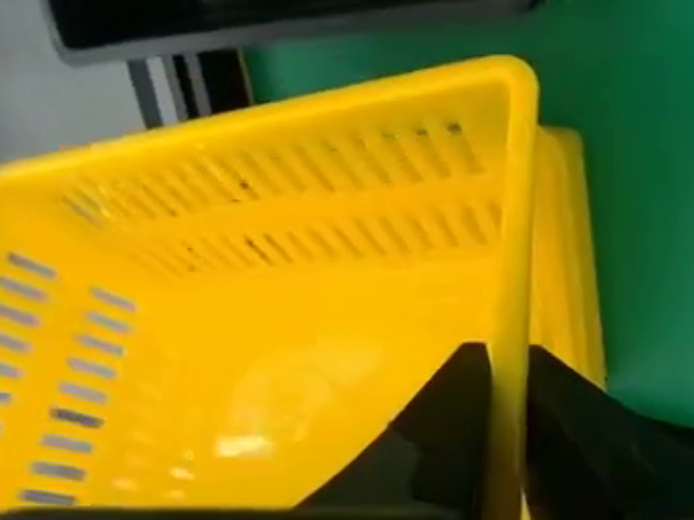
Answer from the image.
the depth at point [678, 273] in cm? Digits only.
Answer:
18.0
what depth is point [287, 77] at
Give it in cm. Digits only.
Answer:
23.8
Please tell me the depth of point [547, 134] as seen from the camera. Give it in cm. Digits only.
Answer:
16.7
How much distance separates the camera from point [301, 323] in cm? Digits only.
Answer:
18.9
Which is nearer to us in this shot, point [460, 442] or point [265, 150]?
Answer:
point [460, 442]
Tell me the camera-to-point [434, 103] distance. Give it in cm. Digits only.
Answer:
13.3
